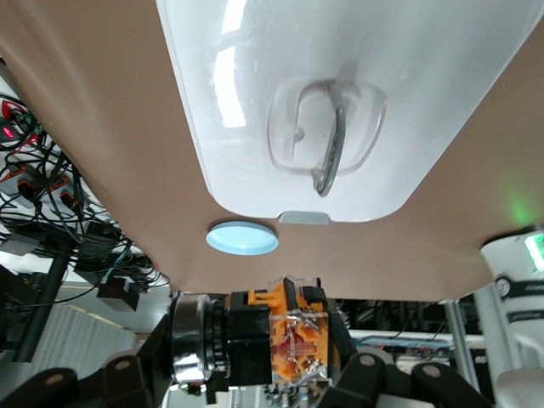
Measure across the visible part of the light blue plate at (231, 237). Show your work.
Real size ≈ 18.3 cm
Edge pixels: (206, 238), (277, 238)
Apparent size = 277 - 206 = 71 px
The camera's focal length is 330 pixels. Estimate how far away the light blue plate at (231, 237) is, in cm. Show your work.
Distance = focal length × real size / apparent size = 330 × 18.3 / 71 = 85.1 cm
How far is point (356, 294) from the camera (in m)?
1.320
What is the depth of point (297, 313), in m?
0.135
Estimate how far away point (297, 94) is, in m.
0.256
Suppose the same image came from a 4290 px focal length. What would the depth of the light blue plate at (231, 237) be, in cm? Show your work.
Distance = focal length × real size / apparent size = 4290 × 18.3 / 71 = 1105.7 cm
